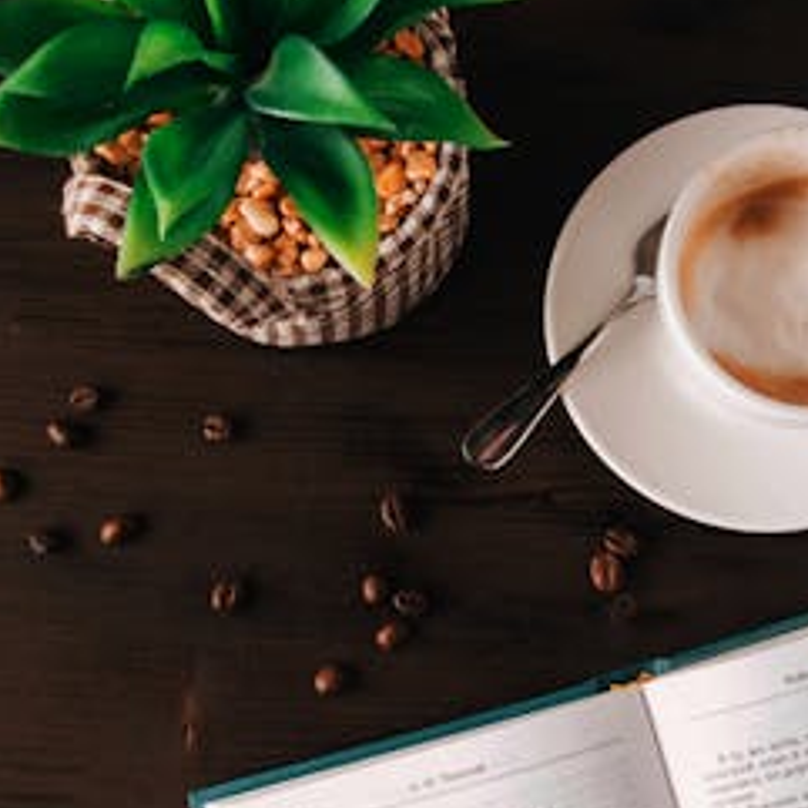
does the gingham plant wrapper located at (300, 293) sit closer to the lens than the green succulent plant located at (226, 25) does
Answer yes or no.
no

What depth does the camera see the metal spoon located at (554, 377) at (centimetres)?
66.5 centimetres

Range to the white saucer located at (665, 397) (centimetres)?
67.9 centimetres

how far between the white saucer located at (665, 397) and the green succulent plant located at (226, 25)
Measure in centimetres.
20.4 centimetres

